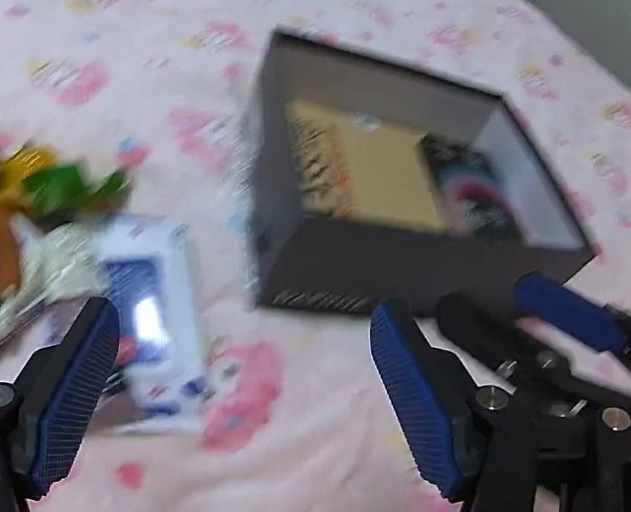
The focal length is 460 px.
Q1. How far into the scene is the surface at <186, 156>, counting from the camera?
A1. 38.5 centimetres

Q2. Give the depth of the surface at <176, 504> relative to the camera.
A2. 23.9 centimetres

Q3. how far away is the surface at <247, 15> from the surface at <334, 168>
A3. 32.0 centimetres

